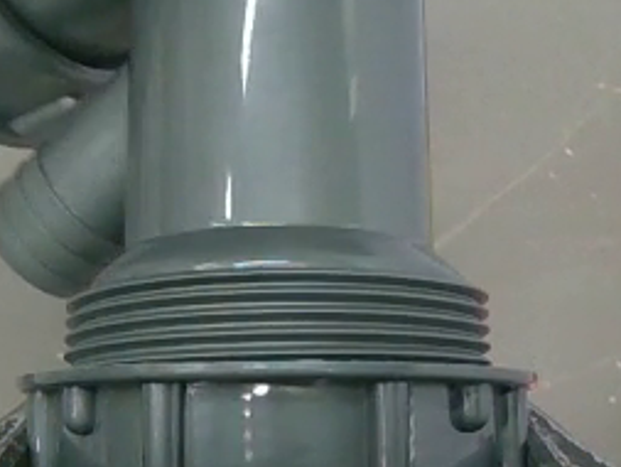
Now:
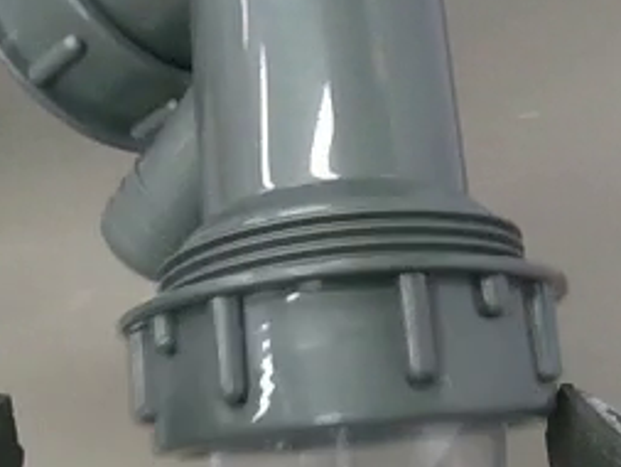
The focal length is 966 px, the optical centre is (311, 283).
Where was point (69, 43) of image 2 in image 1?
moved
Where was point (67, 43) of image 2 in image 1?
moved
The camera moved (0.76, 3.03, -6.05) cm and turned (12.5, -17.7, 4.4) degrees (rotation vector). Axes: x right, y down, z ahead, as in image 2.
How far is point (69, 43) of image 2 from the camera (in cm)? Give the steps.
Match in image 1: it moved, so can't triangulate
Depth ≈ 18.0 cm
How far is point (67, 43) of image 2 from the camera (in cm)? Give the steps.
Match in image 1: it moved, so can't triangulate
Depth ≈ 18.0 cm
